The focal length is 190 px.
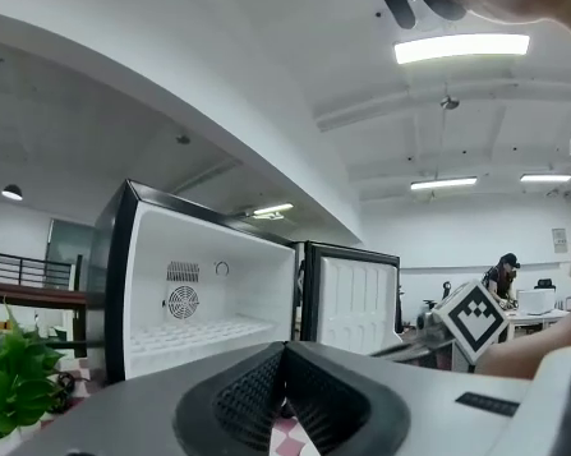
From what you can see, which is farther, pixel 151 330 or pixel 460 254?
pixel 460 254

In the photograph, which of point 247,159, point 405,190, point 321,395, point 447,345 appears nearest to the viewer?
point 321,395

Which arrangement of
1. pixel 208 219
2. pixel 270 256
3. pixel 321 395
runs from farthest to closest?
pixel 270 256
pixel 208 219
pixel 321 395

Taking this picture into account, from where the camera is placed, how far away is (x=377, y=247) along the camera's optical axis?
437.1cm

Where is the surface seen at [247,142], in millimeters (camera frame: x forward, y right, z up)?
(1533, -313, 713)

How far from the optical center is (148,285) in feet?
1.19

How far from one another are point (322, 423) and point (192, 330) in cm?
37.5

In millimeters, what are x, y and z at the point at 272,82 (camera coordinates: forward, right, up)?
(1950, -140, 1664)

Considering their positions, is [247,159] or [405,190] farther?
[405,190]

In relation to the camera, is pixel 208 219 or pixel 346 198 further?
pixel 346 198

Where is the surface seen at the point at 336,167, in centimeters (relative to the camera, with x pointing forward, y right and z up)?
(342.3, 92.5, 110.6)

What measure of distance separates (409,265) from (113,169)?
654.6 cm

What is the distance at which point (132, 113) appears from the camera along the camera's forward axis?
194.0 centimetres

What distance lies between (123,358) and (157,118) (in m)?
2.95

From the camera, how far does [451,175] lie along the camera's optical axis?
3345 mm

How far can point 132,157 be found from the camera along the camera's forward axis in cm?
277.6

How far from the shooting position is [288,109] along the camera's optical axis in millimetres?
2179

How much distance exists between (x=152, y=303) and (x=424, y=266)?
491.2 centimetres

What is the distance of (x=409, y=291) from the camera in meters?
3.83

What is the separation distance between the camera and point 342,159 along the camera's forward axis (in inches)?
141.51

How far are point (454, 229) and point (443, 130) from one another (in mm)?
2433

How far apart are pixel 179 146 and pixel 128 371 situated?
10.797ft

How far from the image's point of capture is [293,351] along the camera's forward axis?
8.9cm
